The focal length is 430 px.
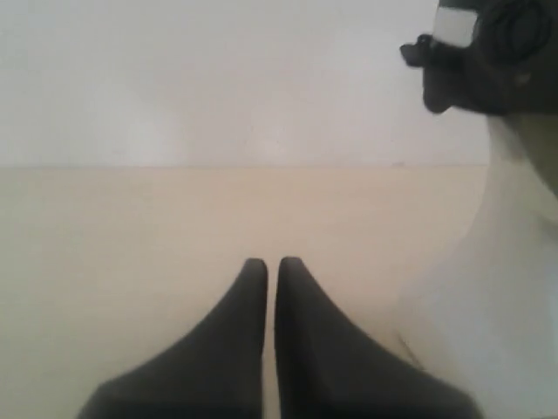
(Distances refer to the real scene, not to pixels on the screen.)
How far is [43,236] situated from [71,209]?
6.5 centimetres

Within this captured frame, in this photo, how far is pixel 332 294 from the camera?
448mm

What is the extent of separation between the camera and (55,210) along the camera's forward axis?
22.10 inches

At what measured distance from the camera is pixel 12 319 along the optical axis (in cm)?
39.3

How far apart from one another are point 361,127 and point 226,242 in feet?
1.05

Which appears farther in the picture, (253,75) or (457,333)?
(253,75)

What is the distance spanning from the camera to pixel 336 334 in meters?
0.08

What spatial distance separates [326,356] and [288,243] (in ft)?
1.51

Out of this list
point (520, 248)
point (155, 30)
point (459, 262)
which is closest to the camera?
point (520, 248)

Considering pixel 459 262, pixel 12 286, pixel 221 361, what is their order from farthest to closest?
pixel 12 286 > pixel 459 262 > pixel 221 361

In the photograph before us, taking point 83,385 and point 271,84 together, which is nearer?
point 83,385

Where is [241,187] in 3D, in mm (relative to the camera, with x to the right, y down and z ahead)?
(-55, -4, 652)

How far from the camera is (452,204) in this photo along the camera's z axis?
64.5cm

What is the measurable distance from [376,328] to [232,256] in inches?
7.04

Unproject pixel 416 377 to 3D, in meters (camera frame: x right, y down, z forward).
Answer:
(0.020, 0.027, 0.062)

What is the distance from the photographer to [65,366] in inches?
13.83

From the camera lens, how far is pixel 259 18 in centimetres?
59.8

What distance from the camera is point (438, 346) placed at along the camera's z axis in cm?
35.2

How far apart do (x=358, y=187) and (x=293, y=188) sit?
10.5cm

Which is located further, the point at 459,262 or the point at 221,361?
the point at 459,262

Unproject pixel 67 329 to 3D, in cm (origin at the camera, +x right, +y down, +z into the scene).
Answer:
(-18.6, 12.4, 38.5)

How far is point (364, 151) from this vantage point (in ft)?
2.40

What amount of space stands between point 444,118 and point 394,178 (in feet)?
0.44
